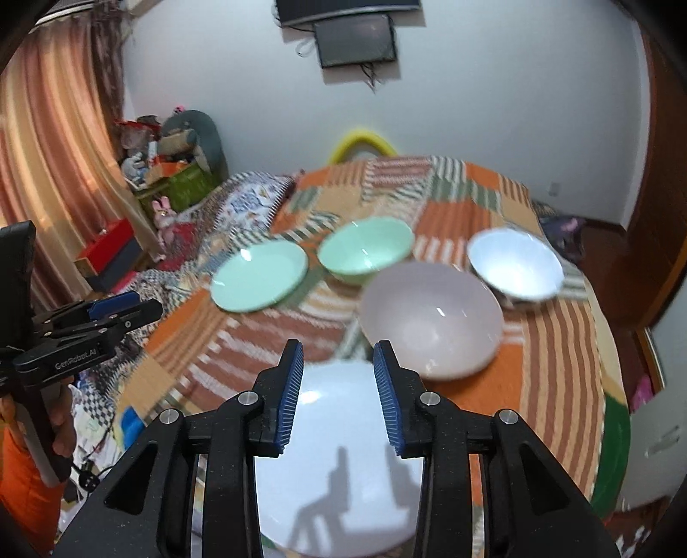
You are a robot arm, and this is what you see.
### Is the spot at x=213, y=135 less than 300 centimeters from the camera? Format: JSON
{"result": true}

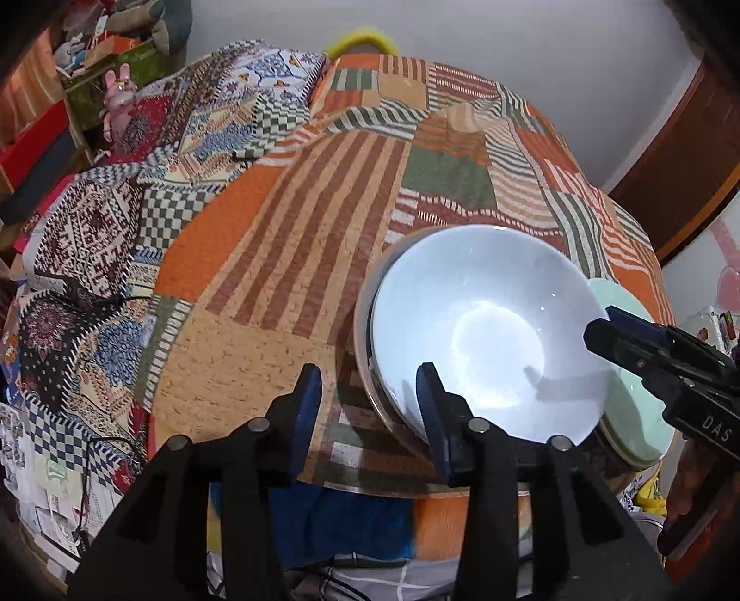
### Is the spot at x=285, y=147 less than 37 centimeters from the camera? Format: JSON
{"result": true}

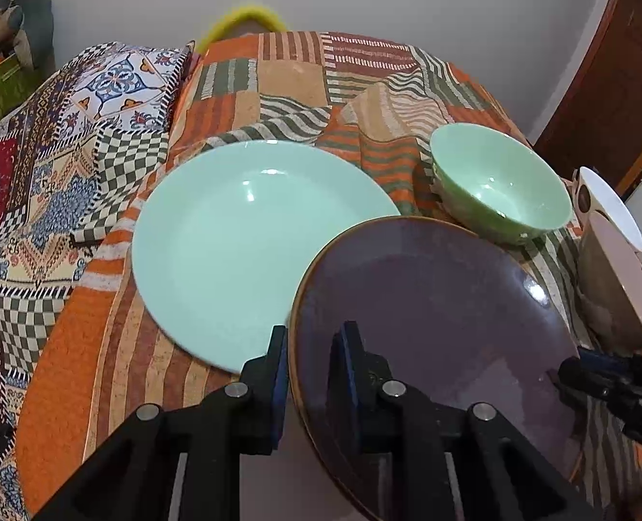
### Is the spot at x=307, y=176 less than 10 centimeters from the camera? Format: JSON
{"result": false}

